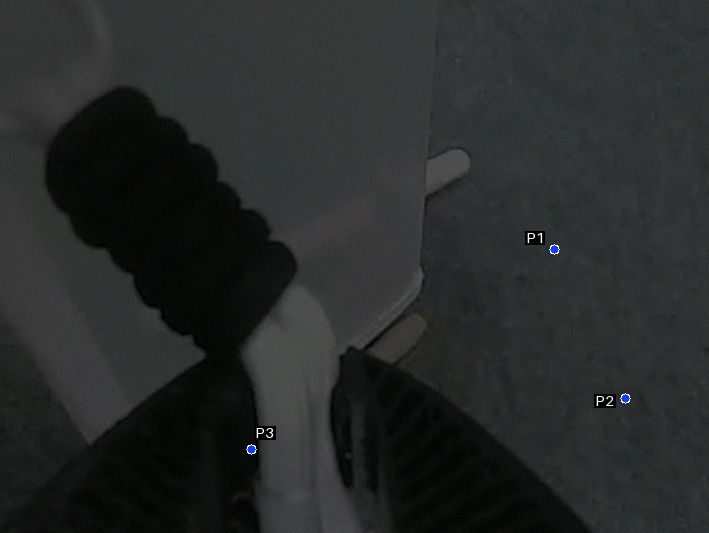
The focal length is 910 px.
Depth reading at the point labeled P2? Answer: 37.7 centimeters or so.
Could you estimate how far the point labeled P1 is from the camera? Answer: Estimated at 37.8 centimeters.
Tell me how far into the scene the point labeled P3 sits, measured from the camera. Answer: Depth: 12.5 centimeters.
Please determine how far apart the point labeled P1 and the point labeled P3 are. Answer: ~27.3 centimeters
